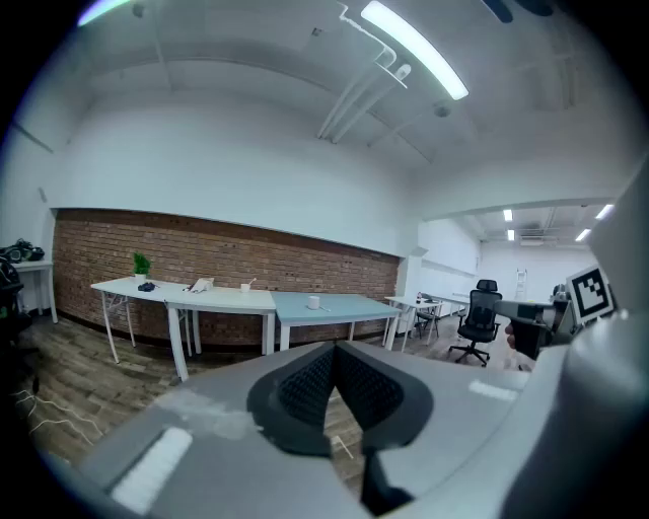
600 centimetres: is the surface at x=458, y=322 farther than that from the camera?
No.

Please tell me the depth of the surface at x=428, y=312 as seen from the camera. Roughly is fine. Say it as you would aloud.
Two hundred twenty-five centimetres.

Please determine whether the surface at x=455, y=219 is closer to the camera than the surface at x=343, y=128.
No.

I need to know which of the surface at x=205, y=149 and the surface at x=410, y=297 is farther from the camera.
The surface at x=410, y=297.

